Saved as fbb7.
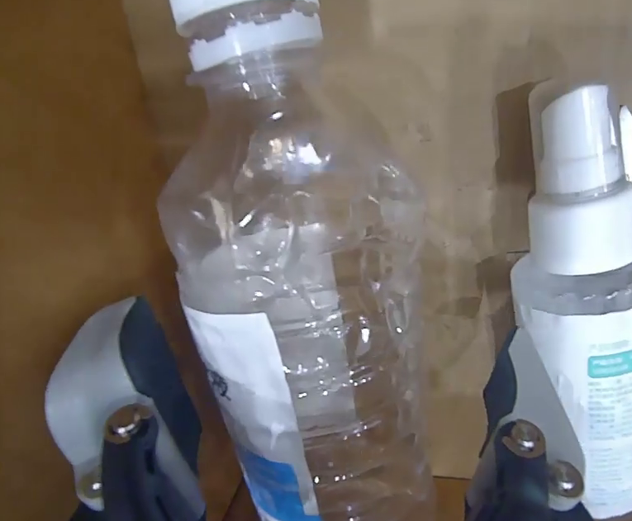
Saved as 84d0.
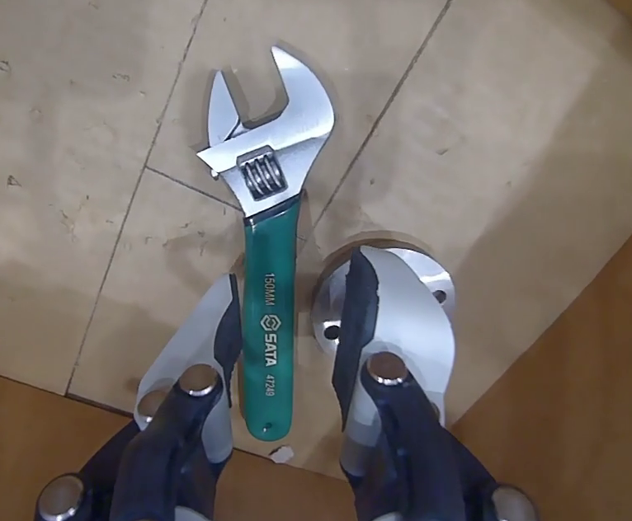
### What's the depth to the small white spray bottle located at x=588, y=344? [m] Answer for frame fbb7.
approx. 0.094 meters

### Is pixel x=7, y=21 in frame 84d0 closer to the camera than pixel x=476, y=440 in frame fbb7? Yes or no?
yes

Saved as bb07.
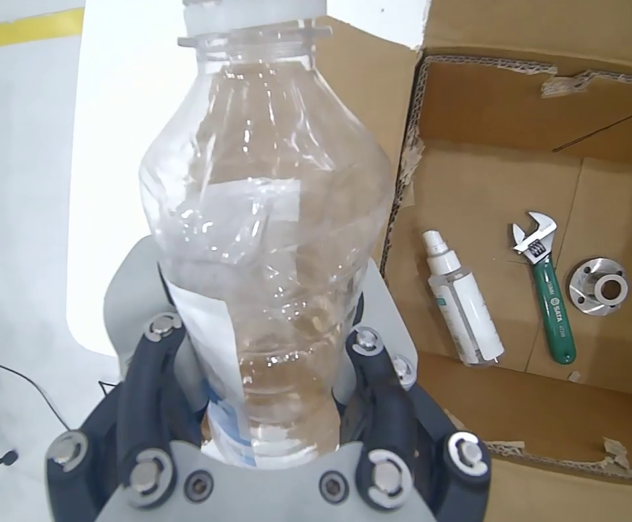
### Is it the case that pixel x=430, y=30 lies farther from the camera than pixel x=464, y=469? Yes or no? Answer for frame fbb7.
no

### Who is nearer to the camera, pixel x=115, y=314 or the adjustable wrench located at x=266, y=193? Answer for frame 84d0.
the adjustable wrench located at x=266, y=193

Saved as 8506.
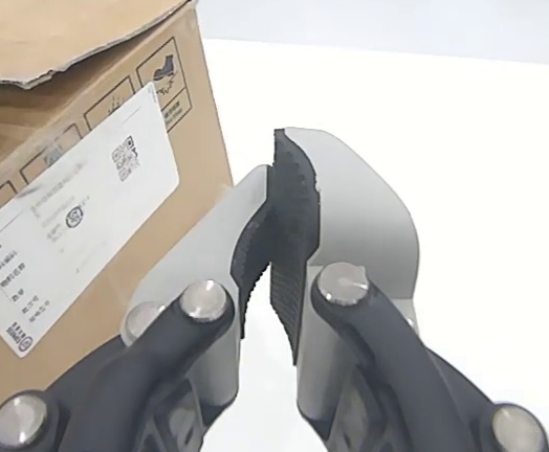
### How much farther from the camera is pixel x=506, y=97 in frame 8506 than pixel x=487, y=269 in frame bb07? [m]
0.087 meters

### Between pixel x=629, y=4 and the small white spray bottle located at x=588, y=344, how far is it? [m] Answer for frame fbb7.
approx. 0.088 meters

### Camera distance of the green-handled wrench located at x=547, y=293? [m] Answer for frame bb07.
approx. 0.328 meters

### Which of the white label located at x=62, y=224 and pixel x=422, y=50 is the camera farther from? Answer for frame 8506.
pixel x=422, y=50

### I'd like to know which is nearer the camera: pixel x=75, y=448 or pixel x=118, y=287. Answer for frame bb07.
pixel x=75, y=448

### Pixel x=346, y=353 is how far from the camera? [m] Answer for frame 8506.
approx. 0.083 meters

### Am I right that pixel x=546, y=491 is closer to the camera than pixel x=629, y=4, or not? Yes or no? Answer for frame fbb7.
yes

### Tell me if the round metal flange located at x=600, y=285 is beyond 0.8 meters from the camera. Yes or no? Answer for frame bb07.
no

